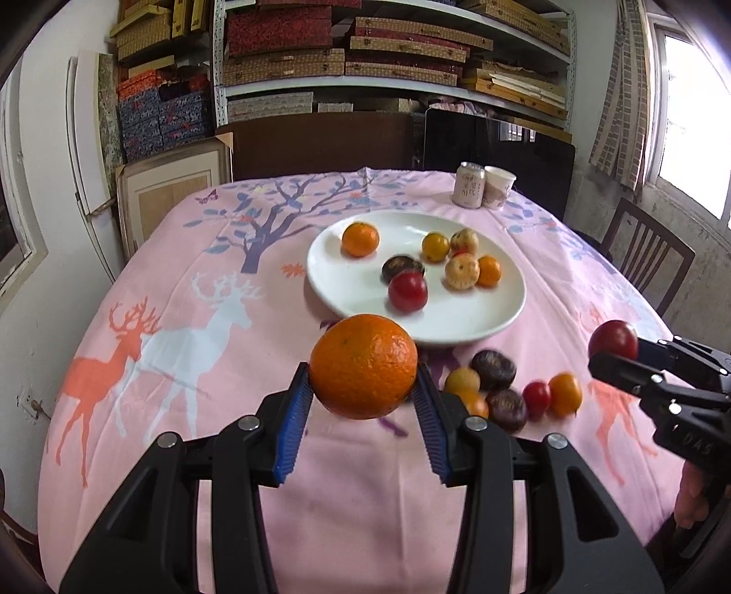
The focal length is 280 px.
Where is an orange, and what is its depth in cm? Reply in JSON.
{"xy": [364, 362], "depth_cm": 9.8}
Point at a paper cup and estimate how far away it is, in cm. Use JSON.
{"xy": [498, 180], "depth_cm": 49.9}
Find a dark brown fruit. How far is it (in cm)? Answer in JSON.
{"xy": [496, 370], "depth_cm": 21.5}
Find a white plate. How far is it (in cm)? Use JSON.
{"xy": [351, 287], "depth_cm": 31.2}
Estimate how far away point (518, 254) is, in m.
0.406
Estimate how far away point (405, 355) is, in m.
0.106
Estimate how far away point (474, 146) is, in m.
1.102
